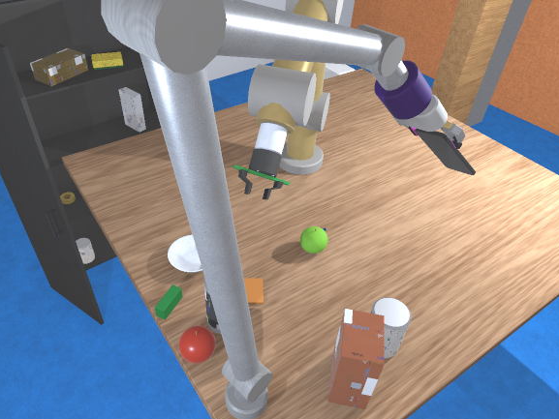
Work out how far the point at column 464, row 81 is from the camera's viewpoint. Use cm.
191.1
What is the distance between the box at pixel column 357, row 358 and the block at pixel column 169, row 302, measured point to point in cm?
41.7
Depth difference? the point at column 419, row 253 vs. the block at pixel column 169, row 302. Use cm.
20.1
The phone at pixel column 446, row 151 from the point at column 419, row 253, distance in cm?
34.0
